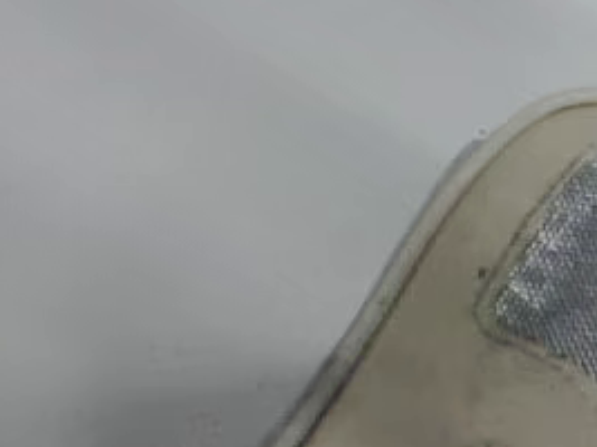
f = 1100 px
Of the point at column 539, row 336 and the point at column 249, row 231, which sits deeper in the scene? point at column 249, row 231
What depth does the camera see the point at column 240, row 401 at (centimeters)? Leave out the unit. 32.4
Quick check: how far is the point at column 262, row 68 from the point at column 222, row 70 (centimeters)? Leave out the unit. 1.3
